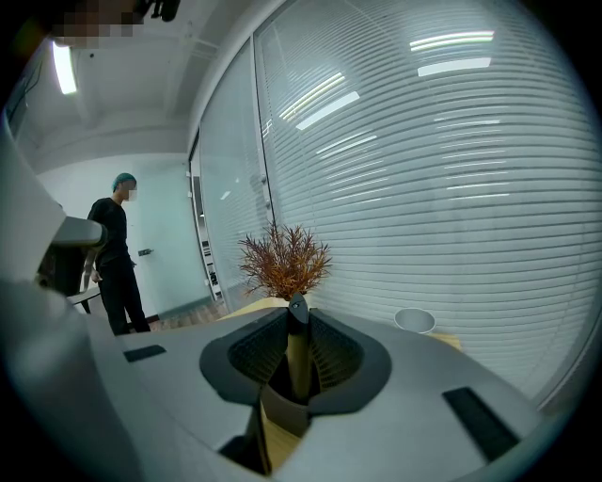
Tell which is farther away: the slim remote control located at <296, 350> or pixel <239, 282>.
Pixel <239, 282>.
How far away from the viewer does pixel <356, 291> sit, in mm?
375 millimeters.
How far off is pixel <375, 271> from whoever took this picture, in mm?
328 millimeters.
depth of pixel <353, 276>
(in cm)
37.3 centimeters.
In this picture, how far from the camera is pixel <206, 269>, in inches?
82.9 inches.
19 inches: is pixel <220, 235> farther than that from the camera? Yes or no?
Yes.
